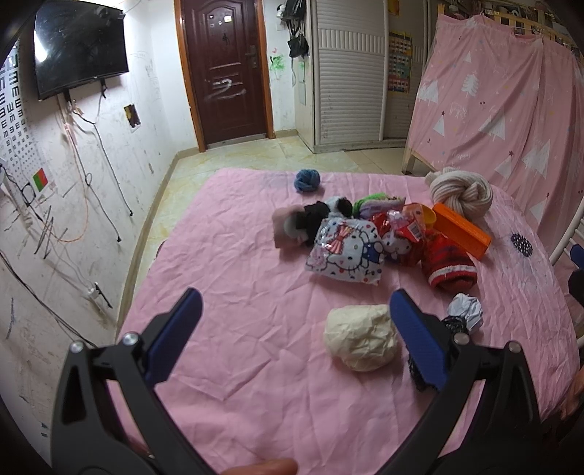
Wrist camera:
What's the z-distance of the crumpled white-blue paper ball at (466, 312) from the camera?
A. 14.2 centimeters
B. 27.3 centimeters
A.
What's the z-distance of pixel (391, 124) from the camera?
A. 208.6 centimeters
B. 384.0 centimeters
A.
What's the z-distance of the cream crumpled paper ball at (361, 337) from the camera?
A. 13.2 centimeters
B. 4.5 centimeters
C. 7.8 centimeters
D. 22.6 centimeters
A.
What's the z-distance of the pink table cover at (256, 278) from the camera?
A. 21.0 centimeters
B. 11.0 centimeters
A.
